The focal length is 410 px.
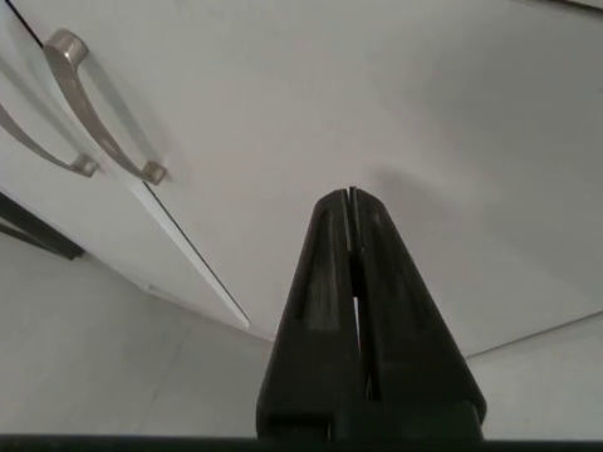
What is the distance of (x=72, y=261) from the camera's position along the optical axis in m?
1.04

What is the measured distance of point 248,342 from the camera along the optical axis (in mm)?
930

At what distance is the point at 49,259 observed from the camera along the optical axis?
1043 millimetres

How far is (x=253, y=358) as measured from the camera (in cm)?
92.3

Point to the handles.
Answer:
[86,111]
